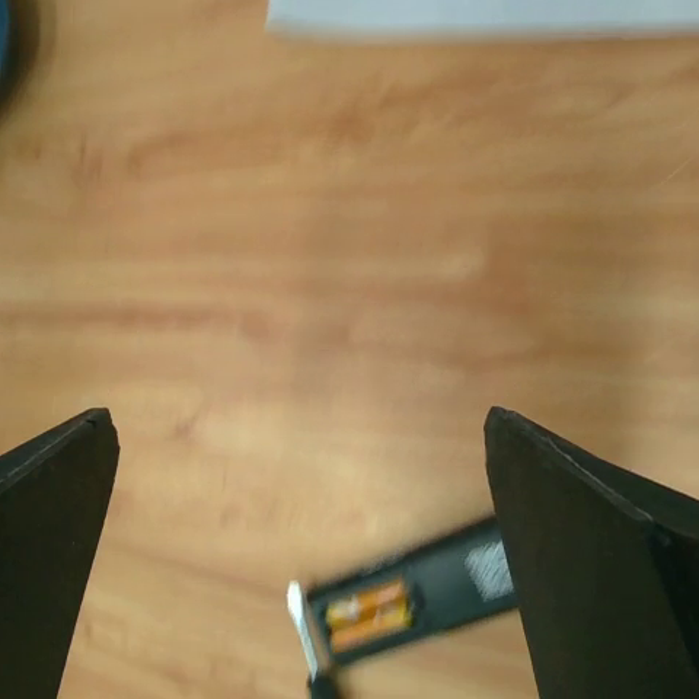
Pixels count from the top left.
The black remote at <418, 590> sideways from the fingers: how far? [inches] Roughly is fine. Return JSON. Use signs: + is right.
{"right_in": 2}

